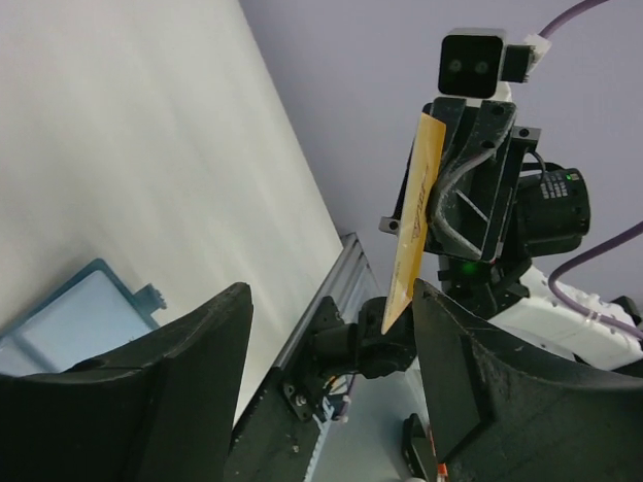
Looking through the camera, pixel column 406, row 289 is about 7.1 inches away.
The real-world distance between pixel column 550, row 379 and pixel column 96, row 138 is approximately 14.7 inches.
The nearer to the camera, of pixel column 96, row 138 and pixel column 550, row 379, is pixel column 550, row 379.
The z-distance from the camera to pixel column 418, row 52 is 24.9 inches.
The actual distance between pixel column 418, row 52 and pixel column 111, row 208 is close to 20.5 inches.
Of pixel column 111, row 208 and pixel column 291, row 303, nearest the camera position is pixel column 111, row 208.
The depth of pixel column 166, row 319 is 13.9 inches.
